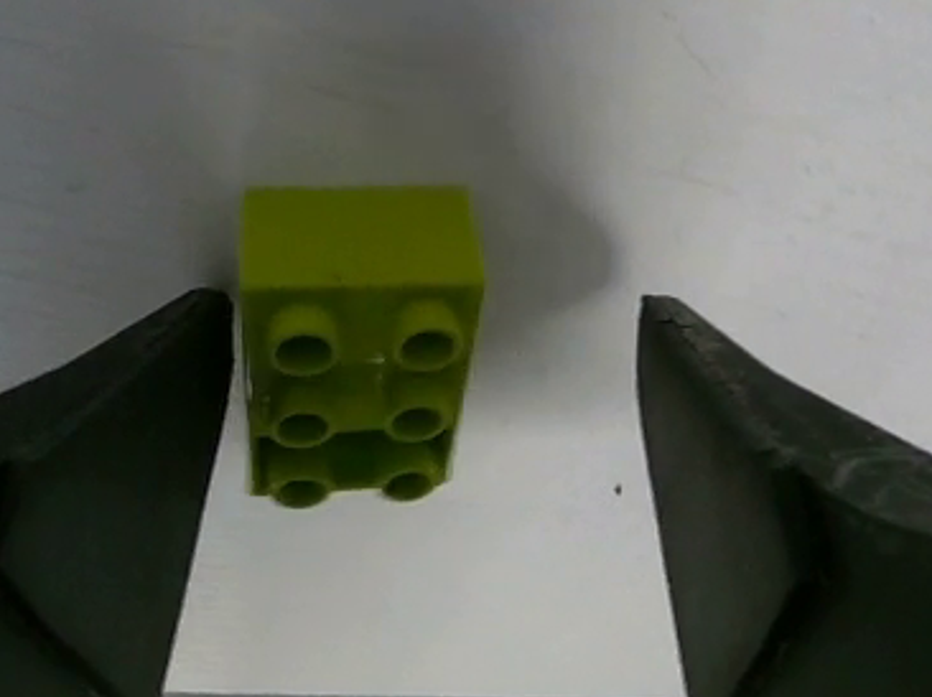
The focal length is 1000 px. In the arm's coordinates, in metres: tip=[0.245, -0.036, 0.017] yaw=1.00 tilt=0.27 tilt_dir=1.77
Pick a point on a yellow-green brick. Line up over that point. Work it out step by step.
Yellow-green brick: pixel (357, 342)
Where the gripper would land: (428, 318)
Gap right in the picture ~ -0.011 m
Gap up in the picture ~ 0.010 m (measured in the arm's xy plane; from this camera angle, the point appears below the landing spot)
Picture right, in the arm's axes = (cos(yaw), sin(yaw)) = (cos(1.00), sin(1.00)) = (0.540, 0.841)
Picture up, in the arm's axes = (-sin(yaw), cos(yaw)) = (-0.841, 0.540)
Move = gap right * picture right + gap up * picture up = -0.011 * (0.540, 0.841) + 0.010 * (-0.841, 0.540) = (-0.014, -0.004) m
Target = tip + move = (0.245, -0.036) + (-0.014, -0.004) = (0.231, -0.040) m
Distance to move = sqrt((-0.014)**2 + (-0.004)**2) = 0.015 m
Lined up to begin with (within 0.02 m)? 0.015 < 0.02, so yes
